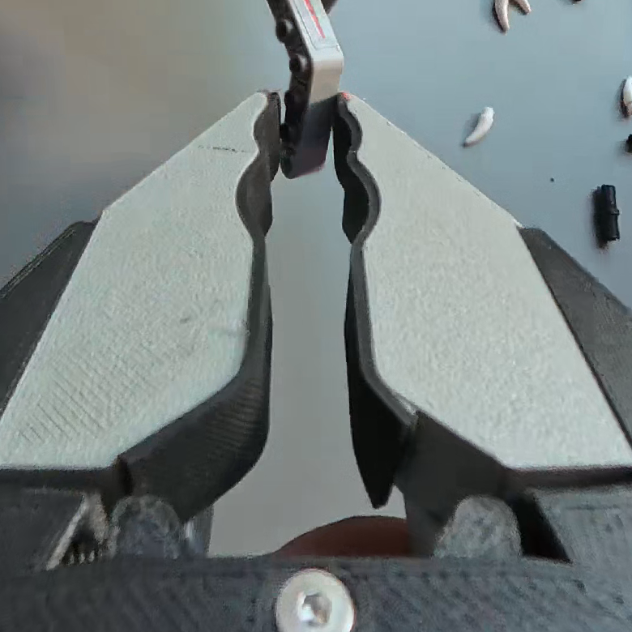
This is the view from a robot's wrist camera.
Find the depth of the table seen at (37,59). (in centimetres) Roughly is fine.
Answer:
Close to 15 cm.
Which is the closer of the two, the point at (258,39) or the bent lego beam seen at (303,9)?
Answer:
The bent lego beam seen at (303,9) is the nearer one.
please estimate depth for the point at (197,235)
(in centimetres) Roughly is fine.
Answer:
It's roughly 9 cm from the lens.
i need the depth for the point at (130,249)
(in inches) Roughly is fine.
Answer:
Approximately 4 in.
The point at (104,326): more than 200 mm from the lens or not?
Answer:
No
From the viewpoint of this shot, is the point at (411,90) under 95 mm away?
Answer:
No
